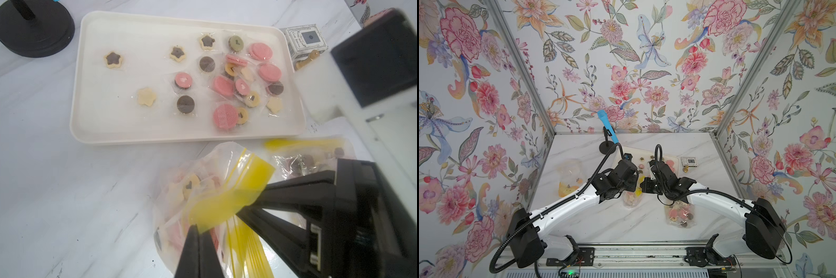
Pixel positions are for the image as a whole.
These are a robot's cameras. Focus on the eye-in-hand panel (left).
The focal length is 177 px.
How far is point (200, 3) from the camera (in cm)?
38.6
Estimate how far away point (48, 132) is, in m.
0.264
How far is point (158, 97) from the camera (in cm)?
30.4
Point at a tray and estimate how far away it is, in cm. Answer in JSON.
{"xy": [141, 140], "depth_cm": 27.3}
